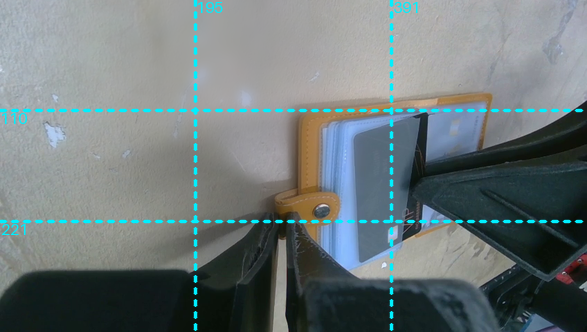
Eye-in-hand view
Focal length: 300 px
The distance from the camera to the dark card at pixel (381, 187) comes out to 17.1 centimetres.
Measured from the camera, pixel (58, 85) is 9.9 centimetres away.
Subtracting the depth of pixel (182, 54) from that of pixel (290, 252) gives -2.1 centimetres.
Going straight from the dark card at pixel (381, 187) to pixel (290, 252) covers 9.4 centimetres.
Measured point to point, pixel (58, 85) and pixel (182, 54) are 4.2 centimetres apart.
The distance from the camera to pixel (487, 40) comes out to 20.1 centimetres.
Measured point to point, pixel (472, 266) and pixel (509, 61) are 19.9 centimetres apart.
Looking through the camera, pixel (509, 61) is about 22.1 centimetres away.
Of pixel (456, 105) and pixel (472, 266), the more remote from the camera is pixel (472, 266).
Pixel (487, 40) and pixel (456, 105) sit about 5.5 centimetres from each other.
